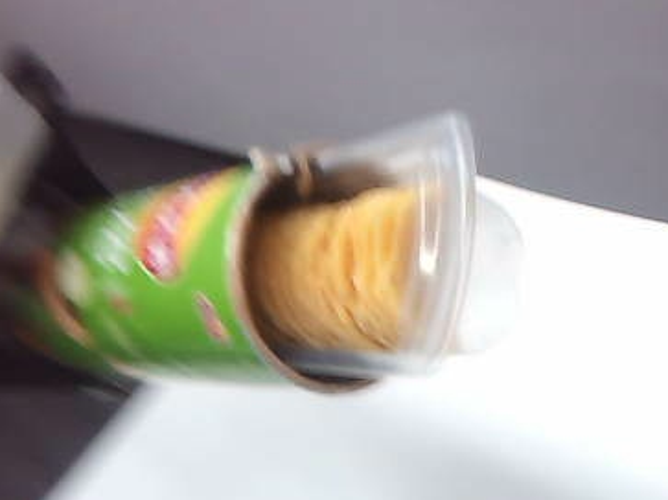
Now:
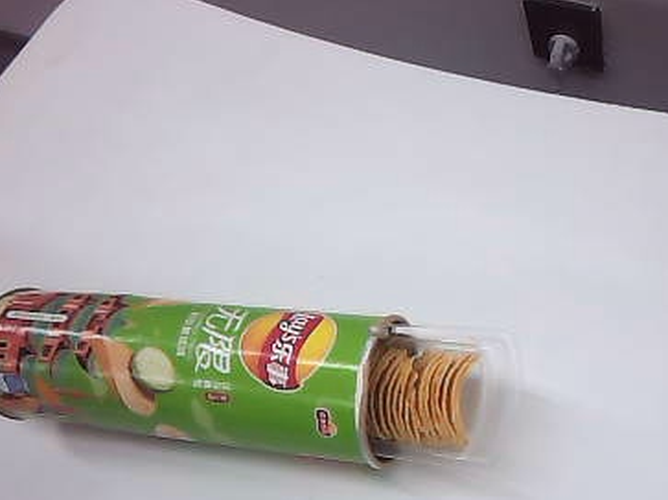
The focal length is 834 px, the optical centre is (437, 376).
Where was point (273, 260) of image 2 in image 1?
[494, 427]
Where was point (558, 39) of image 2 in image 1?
out of view
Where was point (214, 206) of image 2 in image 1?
[443, 370]
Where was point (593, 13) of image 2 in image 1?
out of view
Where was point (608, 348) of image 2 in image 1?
out of view
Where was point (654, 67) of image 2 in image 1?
out of view
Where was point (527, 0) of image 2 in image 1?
out of view
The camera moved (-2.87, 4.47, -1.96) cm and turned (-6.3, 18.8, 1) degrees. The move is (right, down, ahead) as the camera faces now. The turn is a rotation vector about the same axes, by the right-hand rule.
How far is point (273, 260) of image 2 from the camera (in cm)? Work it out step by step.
Match in image 1: (494, 427)
Lens distortion: small
With the camera's turn undone = (494, 427) rotated by (6.3, -18.8, -1) degrees = (215, 336)
Parallax in y = 336 - 260 = 76 px
Pixels from centre = 336 - 376 = -40 px
Depth = (focal length * move down - pixels from centre * move ahead) / parallax = (834 * 4.47 - (-40) * (-1.96)) / 76 = (3727.98 - 78.4) / 76 = 3649.58 / 76 = 48.0 cm
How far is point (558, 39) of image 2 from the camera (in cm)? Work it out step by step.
Match in image 1: out of view, so can't triangulate
Depth by eye: about 95.1 cm
